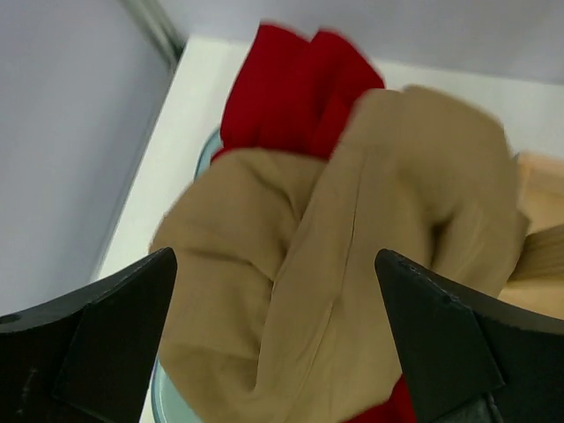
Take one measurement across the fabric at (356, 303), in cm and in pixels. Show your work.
Real size ≈ 20.5 cm
Edge pixels: (291, 154), (393, 387)
Size in pixels = √((393 − 291)² + (387 − 154)²) = 254 px
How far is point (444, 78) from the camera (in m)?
0.446
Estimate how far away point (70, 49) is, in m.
0.389
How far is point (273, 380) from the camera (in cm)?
24.2
